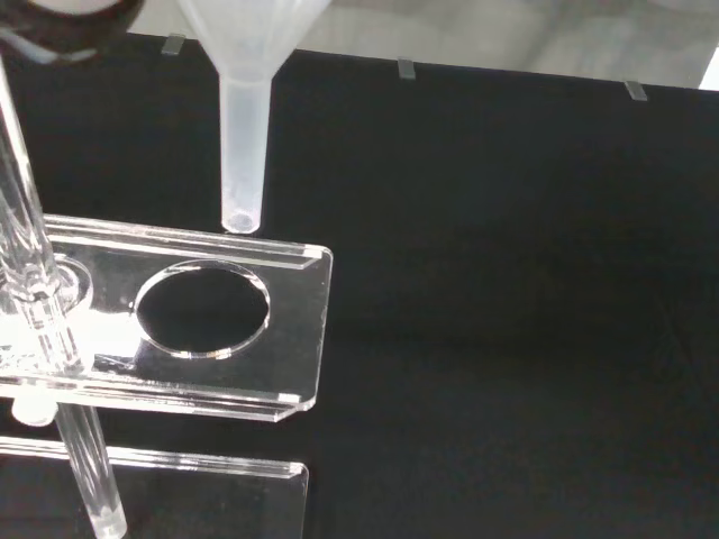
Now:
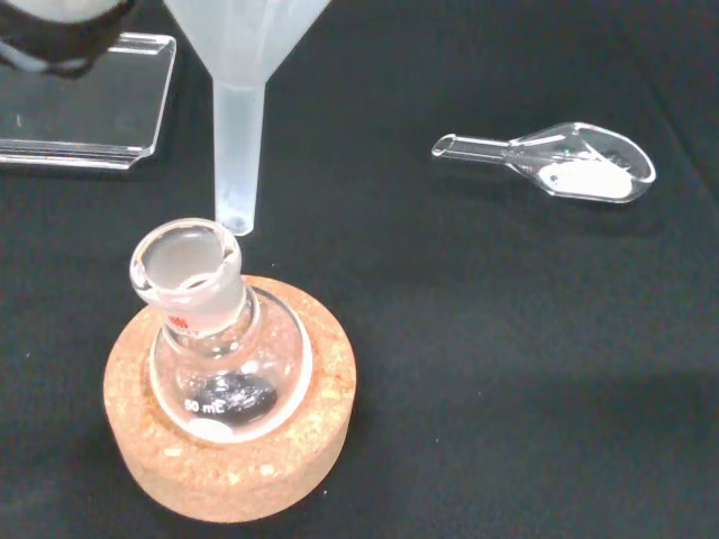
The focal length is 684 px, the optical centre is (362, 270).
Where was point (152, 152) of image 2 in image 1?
out of view
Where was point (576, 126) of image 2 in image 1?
out of view
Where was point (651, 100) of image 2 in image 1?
out of view
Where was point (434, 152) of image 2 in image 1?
out of view
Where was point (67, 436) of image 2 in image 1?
out of view
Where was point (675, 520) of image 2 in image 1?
out of view
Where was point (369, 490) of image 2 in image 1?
out of view
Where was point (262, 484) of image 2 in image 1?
out of view
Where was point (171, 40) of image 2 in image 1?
[303, 470]
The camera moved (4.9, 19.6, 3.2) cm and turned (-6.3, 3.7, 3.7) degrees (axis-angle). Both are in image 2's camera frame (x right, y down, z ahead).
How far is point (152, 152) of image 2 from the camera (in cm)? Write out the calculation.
Same point in image 1: out of view, so can't triangulate
Depth ≈ 30.6 cm
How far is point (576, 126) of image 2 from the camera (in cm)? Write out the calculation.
Same point in image 1: out of view, so can't triangulate
Depth ≈ 31.8 cm
